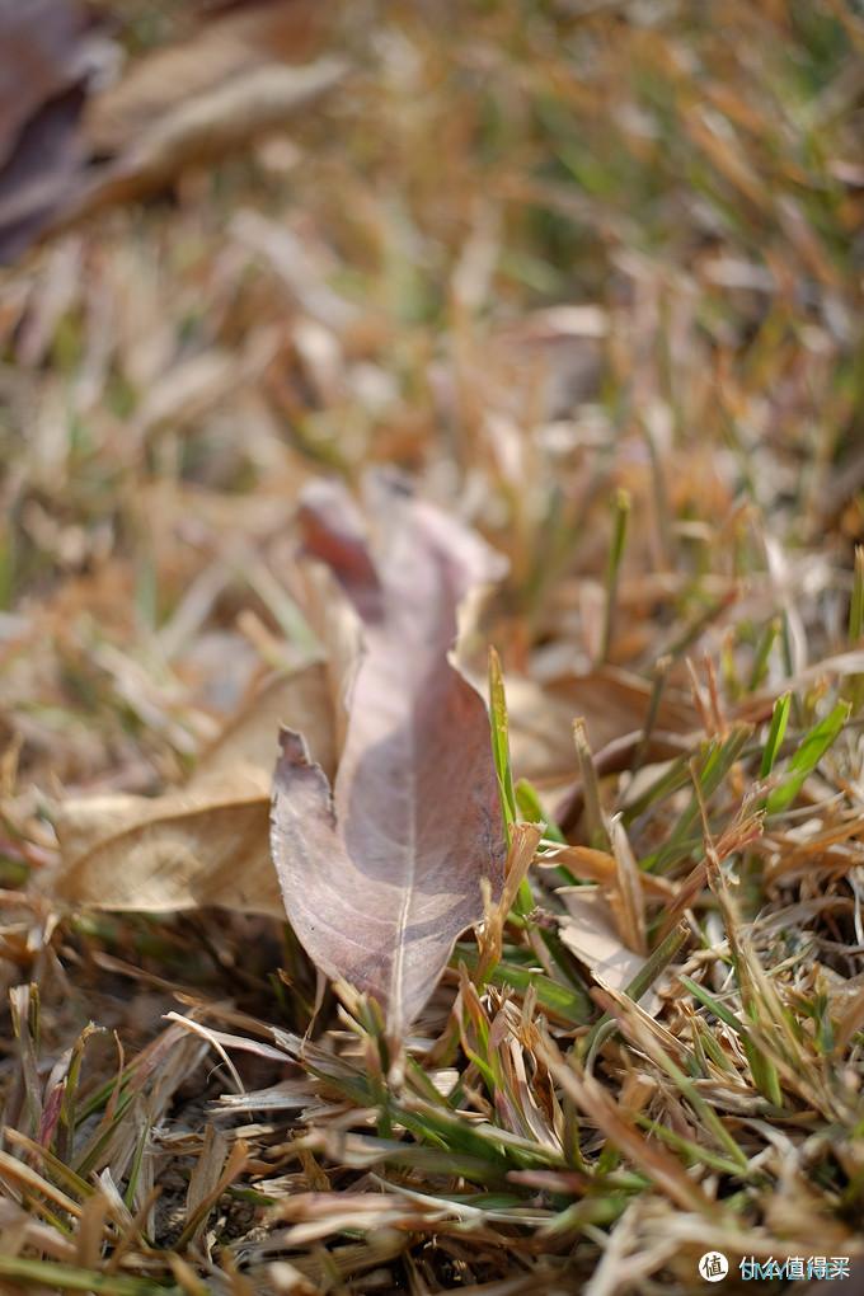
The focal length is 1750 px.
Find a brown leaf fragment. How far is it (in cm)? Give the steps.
Location: (393, 768)
Edge pixels: (393, 1032), (400, 488)
Size in the image = sqrt((400 - 393)**2 + (1032 - 488)**2) = 544 px
Real size ~ 7.0 cm
Depth = focal length * real size / size in the image = 1750 * 7.0 / 544 = 22.5 cm
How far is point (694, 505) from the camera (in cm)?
28.5
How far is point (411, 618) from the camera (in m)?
0.262
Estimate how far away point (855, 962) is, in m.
0.222
